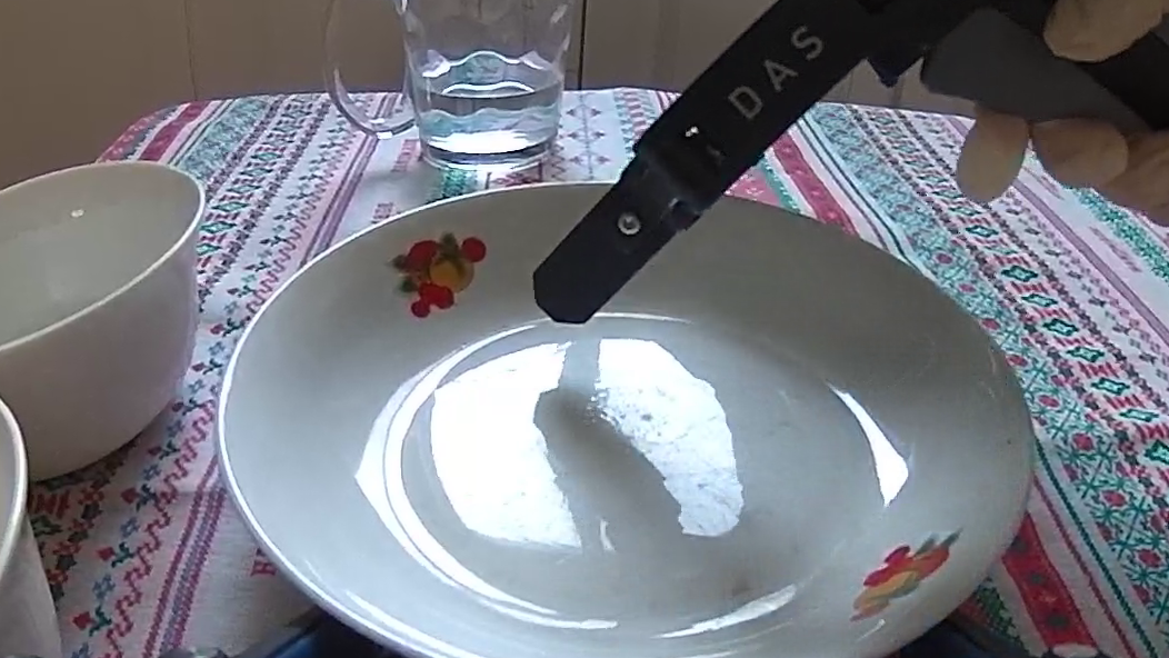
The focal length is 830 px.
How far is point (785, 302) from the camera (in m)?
0.224
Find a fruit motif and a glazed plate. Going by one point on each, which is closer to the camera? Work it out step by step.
Fruit motif: pixel (437, 268), depth ≈ 22.2 cm
Glazed plate: pixel (727, 489), depth ≈ 18.4 cm
Comparison: 18.4 < 22.2
Answer: glazed plate
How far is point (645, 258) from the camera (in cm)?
17.3
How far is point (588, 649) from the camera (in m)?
0.148
